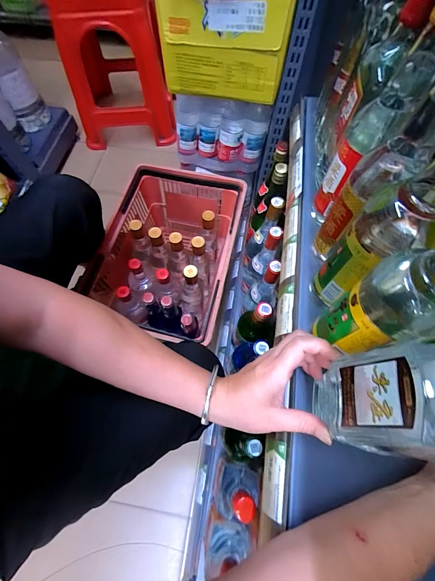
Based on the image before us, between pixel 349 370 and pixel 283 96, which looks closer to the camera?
pixel 349 370

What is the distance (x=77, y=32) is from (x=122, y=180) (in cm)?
51.7

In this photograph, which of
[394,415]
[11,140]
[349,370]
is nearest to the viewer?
[394,415]

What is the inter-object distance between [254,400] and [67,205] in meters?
0.48

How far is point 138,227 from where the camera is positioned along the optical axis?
66.2 centimetres

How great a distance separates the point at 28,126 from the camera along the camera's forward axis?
1.05 meters

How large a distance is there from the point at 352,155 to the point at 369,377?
0.775ft

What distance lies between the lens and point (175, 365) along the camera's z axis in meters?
0.29

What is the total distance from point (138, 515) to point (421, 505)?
673 millimetres

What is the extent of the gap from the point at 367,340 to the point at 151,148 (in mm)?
1239

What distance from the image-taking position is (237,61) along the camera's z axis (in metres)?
0.52

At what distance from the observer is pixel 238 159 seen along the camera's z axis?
776 mm

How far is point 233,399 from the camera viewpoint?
0.897ft

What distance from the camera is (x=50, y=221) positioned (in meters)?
0.52

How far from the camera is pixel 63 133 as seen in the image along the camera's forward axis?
115.9 centimetres

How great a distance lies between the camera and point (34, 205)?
488mm

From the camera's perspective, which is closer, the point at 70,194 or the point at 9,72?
the point at 70,194

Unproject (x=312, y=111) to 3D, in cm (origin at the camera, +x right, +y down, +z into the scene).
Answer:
(18.3, -34.7, 53.2)

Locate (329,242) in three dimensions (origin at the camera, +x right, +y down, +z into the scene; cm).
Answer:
(13.8, -6.0, 34.4)

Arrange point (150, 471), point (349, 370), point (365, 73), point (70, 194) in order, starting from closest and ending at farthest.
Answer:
1. point (349, 370)
2. point (365, 73)
3. point (70, 194)
4. point (150, 471)

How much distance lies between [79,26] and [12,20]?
52.31 inches

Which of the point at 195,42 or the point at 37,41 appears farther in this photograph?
the point at 37,41

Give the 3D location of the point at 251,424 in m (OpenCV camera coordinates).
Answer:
(0.033, 0.129, 0.268)
